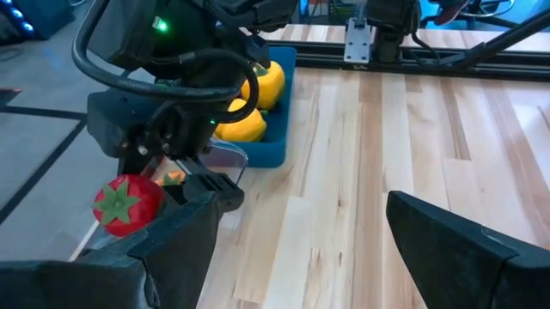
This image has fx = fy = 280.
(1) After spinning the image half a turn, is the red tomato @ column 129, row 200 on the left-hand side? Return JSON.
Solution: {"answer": "no"}
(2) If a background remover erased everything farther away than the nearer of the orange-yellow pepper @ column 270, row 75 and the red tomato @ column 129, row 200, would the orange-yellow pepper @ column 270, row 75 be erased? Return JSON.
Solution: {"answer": "yes"}
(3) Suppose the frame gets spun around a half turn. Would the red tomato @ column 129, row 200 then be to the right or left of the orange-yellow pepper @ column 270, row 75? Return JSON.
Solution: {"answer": "right"}
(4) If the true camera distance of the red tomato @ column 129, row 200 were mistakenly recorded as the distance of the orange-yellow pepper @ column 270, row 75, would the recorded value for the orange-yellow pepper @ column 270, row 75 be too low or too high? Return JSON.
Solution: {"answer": "too low"}
